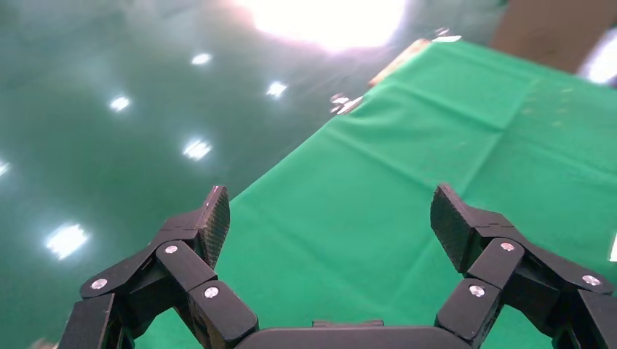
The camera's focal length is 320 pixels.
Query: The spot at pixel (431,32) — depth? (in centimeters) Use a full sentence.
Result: The distance between the lens and the spot at pixel (431,32) is 103.0 cm.
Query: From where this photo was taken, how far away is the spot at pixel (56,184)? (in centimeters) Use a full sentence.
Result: Relative to the camera, the spot at pixel (56,184) sits at a depth of 58.0 cm.
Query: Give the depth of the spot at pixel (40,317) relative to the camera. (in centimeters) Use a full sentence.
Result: The spot at pixel (40,317) is at a depth of 44.3 cm.
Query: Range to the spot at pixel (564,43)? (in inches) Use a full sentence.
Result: The spot at pixel (564,43) sits 44.0 in from the camera.
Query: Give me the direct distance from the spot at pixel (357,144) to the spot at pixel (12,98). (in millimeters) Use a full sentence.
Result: The vector from the spot at pixel (357,144) to the spot at pixel (12,98) has a length of 783 mm.
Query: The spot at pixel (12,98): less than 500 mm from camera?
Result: No
